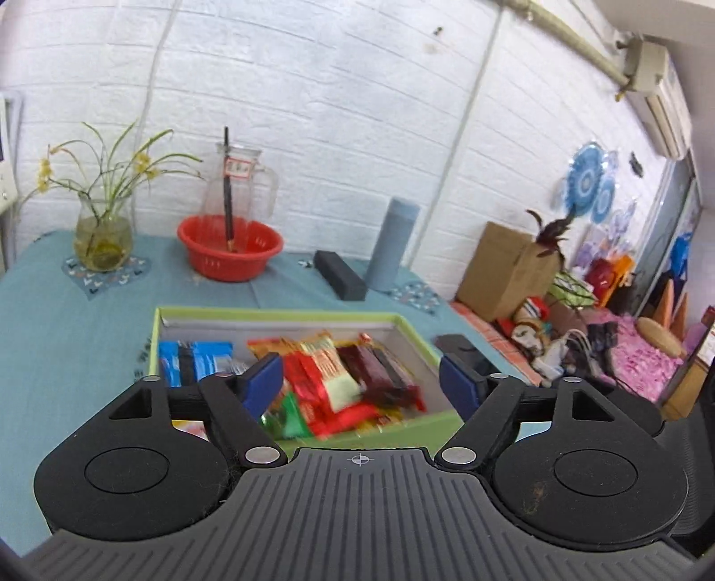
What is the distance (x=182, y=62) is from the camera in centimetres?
42.0

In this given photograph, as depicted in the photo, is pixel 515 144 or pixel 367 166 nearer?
pixel 367 166

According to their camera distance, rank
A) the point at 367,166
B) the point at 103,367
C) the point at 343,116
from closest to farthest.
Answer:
the point at 103,367 < the point at 343,116 < the point at 367,166

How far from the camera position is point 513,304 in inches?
34.78

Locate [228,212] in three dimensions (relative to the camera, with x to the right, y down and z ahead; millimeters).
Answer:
(-232, -115, 524)

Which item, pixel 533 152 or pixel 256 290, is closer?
pixel 256 290

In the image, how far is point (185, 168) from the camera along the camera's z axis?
1.715 feet

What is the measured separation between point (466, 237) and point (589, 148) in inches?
25.39

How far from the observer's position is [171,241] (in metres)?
0.56

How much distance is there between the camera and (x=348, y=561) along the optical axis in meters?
0.04

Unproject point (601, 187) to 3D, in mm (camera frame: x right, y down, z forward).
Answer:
(975, -385, 1081)

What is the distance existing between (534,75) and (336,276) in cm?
77.3

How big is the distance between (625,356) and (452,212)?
1004 millimetres

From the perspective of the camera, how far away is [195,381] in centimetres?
23.8

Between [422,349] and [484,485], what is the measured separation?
312 mm

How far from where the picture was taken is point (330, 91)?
1.841 ft

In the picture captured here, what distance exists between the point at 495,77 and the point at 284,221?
2.033ft

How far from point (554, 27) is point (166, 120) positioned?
3.234ft

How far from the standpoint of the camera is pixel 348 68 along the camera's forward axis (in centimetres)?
54.8

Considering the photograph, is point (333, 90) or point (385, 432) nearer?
point (385, 432)

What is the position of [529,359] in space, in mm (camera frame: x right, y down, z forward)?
(424, 204, 765)

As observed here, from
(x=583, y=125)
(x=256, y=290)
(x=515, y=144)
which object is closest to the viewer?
(x=256, y=290)

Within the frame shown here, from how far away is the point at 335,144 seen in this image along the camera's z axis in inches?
24.49
